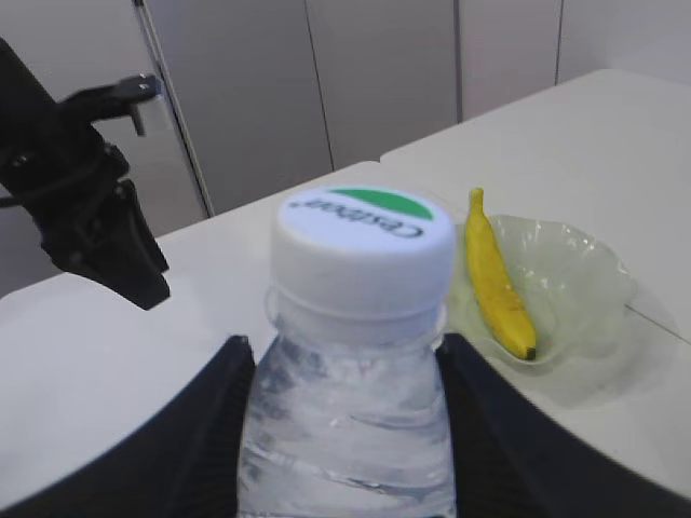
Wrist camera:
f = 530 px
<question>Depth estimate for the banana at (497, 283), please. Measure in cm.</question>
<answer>56.7cm</answer>
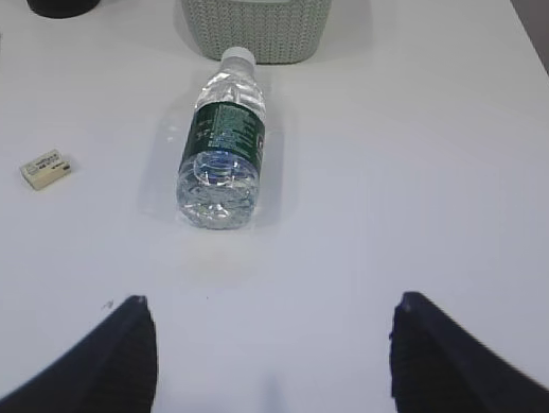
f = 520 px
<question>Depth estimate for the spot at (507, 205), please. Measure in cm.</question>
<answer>42.1cm</answer>
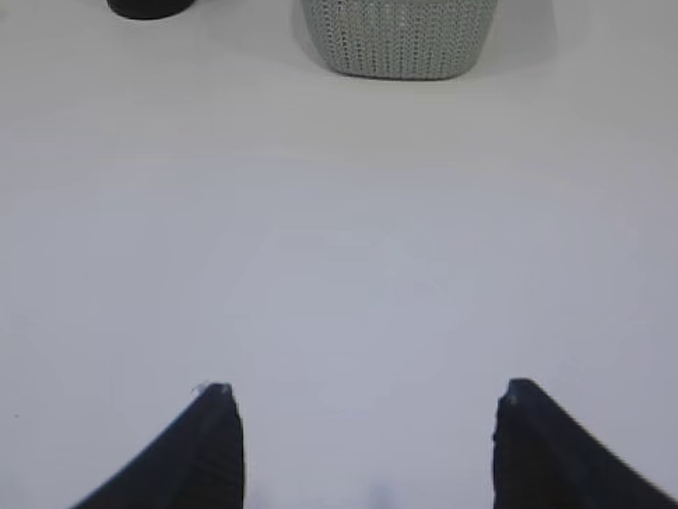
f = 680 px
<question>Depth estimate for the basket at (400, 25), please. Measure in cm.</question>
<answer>47.4cm</answer>
